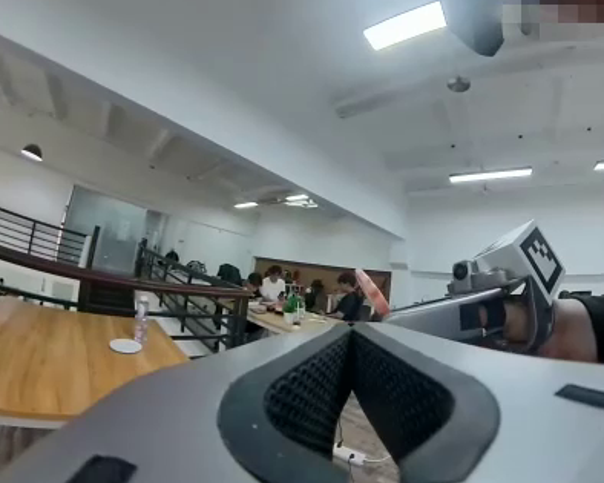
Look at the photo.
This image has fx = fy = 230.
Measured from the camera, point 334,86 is 2.276 m away.
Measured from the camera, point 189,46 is 1.389 m away.
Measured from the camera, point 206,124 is 1.562 m away.
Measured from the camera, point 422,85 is 1.783 m away.
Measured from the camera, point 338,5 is 1.362 m away.
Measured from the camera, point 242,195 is 6.777 m away.
